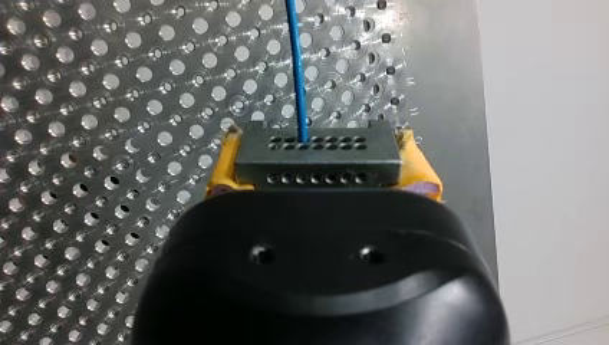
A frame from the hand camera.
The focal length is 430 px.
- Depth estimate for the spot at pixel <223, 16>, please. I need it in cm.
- It's roughly 25.9 centimeters from the lens.
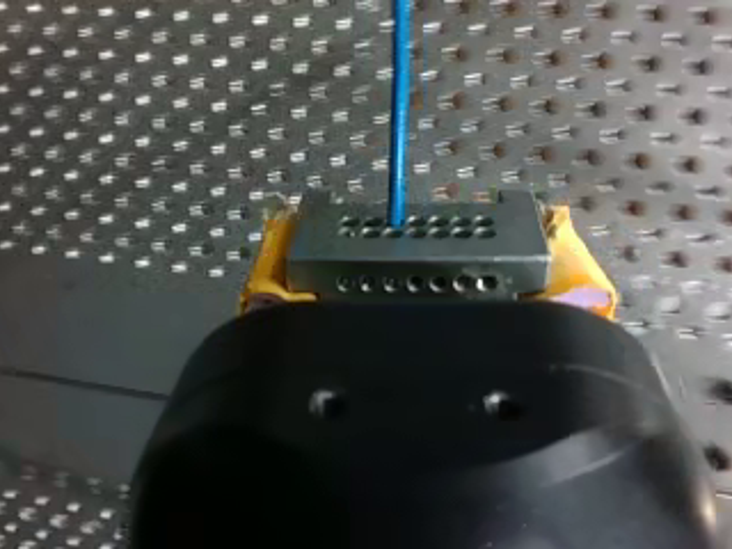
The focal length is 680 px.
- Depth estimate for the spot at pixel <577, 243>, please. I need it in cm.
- It's roughly 12.2 centimeters from the lens.
